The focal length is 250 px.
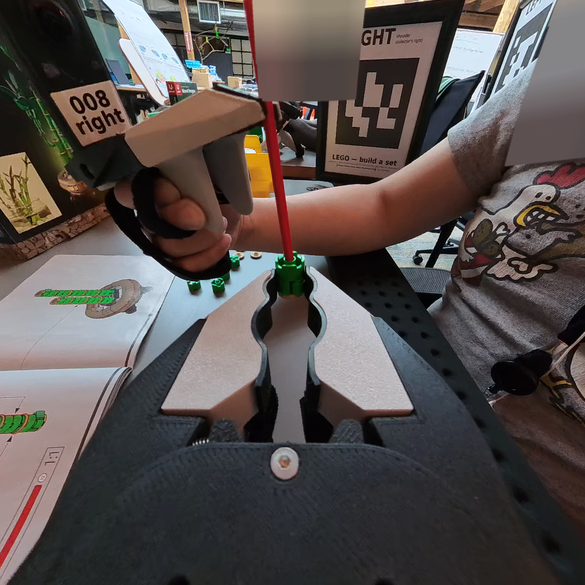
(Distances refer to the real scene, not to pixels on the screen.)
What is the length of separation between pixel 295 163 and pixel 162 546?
0.864m

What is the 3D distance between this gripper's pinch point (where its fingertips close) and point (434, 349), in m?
0.176

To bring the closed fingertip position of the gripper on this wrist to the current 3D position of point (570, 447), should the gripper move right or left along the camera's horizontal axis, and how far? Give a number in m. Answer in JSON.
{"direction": "right", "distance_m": 0.227}

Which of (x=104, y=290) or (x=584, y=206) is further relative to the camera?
(x=104, y=290)

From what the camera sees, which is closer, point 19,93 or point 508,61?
point 19,93

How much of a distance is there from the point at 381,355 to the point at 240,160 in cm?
12.3

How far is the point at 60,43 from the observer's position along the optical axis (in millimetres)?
143

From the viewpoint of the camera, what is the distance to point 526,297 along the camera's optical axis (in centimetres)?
22.4

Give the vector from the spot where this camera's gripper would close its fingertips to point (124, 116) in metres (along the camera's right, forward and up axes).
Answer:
(-0.125, 0.031, 0.117)

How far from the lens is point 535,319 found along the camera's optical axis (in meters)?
0.220

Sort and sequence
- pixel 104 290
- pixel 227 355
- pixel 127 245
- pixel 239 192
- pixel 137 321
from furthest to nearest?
1. pixel 127 245
2. pixel 104 290
3. pixel 137 321
4. pixel 239 192
5. pixel 227 355

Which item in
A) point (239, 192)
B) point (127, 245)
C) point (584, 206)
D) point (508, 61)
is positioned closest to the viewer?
point (239, 192)

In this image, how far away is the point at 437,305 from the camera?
0.359 m

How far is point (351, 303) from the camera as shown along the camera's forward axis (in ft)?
0.338

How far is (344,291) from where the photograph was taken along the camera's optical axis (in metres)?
0.302

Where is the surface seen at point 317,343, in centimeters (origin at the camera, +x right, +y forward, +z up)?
(0.9, 8.4, -1.7)

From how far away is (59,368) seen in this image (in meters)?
0.218

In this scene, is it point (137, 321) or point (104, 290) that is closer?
point (137, 321)

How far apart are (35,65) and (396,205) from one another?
0.343m

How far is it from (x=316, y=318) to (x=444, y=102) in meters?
1.257

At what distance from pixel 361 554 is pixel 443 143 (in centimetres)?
38.5

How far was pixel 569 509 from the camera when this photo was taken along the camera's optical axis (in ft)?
0.671

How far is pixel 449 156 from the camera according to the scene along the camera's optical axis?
289mm

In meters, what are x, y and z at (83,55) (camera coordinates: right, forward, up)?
(-0.130, 0.153, 0.148)

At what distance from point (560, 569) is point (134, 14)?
1844 millimetres

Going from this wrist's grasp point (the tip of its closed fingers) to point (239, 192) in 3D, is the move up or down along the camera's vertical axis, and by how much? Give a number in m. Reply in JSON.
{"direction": "up", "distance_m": 0.047}

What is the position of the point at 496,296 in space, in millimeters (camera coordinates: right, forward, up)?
(212, 255, -5)
